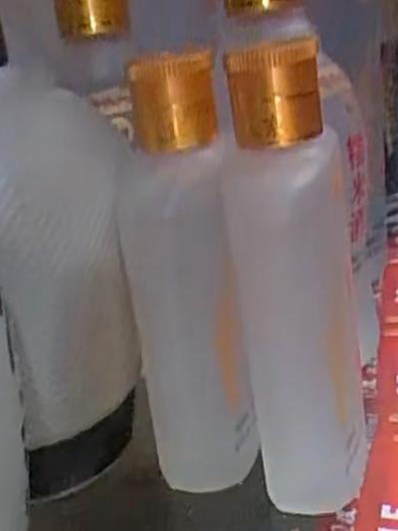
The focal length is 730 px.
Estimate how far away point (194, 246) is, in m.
0.194
